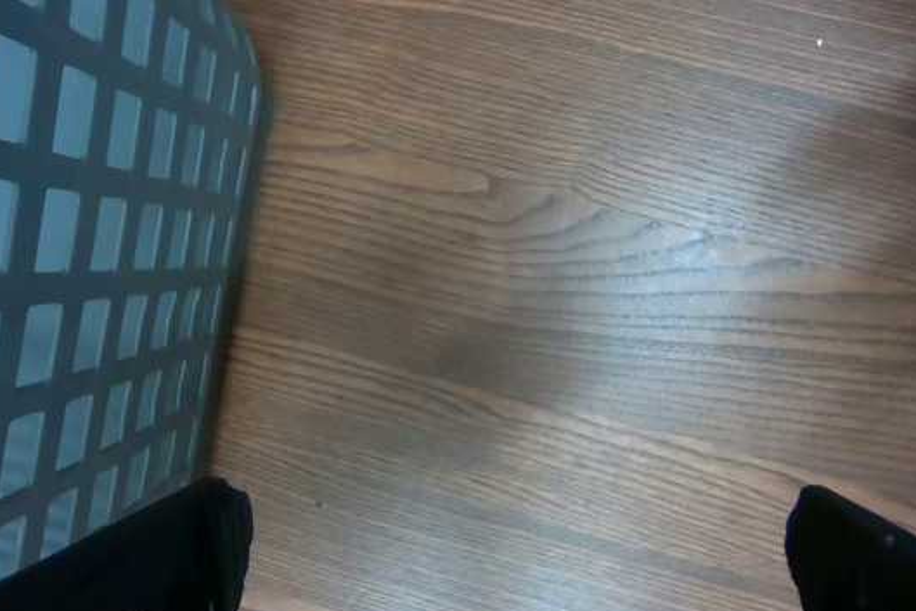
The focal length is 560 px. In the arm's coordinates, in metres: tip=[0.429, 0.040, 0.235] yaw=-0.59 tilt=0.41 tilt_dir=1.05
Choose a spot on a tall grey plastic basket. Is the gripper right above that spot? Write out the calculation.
Tall grey plastic basket: at (115, 96)
Where the gripper would land: (521, 350)
Offset right in the picture ≈ -0.139 m
Offset up in the picture ≈ 0.102 m
Picture right, in the arm's axes = (cos(yaw), sin(yaw)) = (cos(-0.59), sin(-0.59)) = (0.831, -0.556)
Picture up, in the arm's axes = (-sin(yaw), cos(yaw)) = (0.556, 0.831)
Move = offset right × picture right + offset up × picture up = -0.139 × (0.831, -0.556) + 0.102 × (0.556, 0.831) = (-0.059, 0.162) m
New position = tip + move = (0.429, 0.040) + (-0.059, 0.162) = (0.370, 0.202) m
Length of the move = √((-0.059)² + 0.162²) = 0.172 m
Lined up (within 0.02 m)? 0.172 ≥ 0.02, so no
